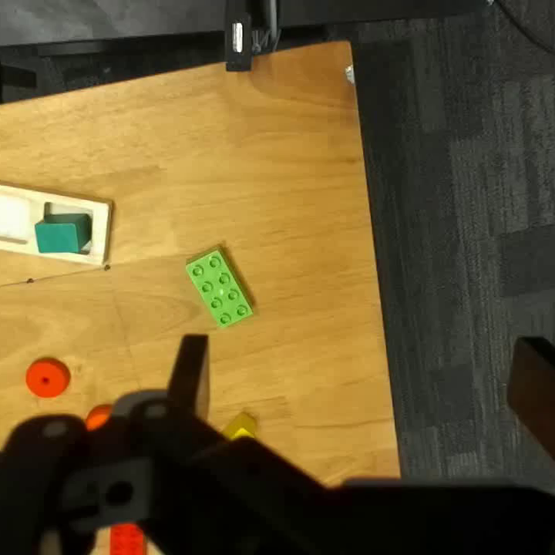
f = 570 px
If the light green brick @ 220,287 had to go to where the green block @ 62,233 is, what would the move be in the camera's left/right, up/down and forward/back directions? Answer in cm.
left by 12.0, then up by 4.2, then back by 3.5
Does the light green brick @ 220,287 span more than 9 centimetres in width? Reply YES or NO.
NO
